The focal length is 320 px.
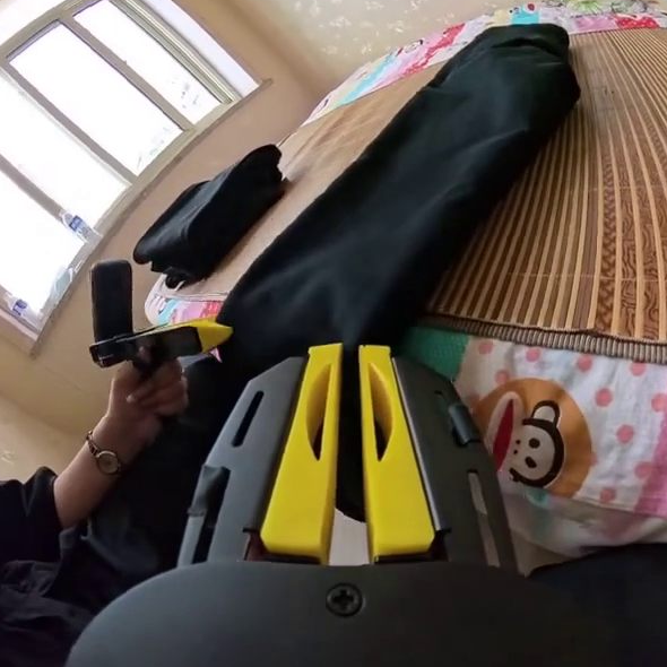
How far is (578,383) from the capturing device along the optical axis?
124 mm

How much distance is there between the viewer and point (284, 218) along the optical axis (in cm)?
52.9

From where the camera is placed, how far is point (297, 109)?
166.9cm

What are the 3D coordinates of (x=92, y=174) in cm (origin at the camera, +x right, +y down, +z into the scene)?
(-120.9, -81.2, 122.9)

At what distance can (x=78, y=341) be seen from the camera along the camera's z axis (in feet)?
4.00

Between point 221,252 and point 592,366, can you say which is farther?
point 221,252

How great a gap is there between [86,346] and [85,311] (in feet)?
0.54

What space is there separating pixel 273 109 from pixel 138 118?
0.76m

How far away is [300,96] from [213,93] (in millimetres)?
527

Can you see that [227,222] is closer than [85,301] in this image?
Yes

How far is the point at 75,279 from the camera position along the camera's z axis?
1174 mm

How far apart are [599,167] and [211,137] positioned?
5.717 ft

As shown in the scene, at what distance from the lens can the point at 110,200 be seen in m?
1.31

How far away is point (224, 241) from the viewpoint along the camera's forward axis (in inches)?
23.72

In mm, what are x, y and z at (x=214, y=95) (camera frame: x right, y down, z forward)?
(-724, -1437, 1554)

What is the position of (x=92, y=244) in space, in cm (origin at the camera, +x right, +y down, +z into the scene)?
(-111.6, -42.6, 120.9)

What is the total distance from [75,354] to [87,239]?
54.0 cm

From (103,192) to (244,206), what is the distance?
1262 millimetres

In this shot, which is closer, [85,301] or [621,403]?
[621,403]

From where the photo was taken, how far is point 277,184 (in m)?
0.67

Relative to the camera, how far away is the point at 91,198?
49.15 inches

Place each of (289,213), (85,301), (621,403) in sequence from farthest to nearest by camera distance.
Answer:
1. (85,301)
2. (289,213)
3. (621,403)

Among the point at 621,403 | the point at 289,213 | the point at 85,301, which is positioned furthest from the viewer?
the point at 85,301
